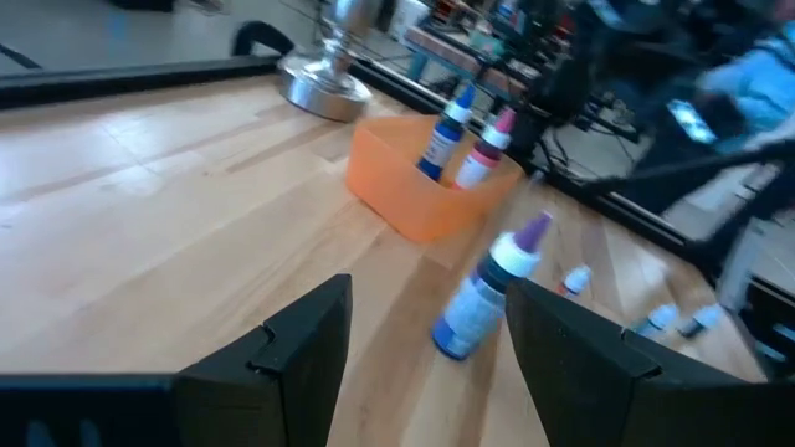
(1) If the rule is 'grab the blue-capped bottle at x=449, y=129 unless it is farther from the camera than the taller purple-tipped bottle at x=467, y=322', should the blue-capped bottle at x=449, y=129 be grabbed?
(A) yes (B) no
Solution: (B) no
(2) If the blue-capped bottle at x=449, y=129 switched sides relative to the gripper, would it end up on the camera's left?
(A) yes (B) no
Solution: (A) yes
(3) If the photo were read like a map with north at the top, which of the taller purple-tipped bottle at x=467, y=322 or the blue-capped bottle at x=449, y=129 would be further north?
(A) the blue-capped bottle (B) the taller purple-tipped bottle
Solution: (A) the blue-capped bottle
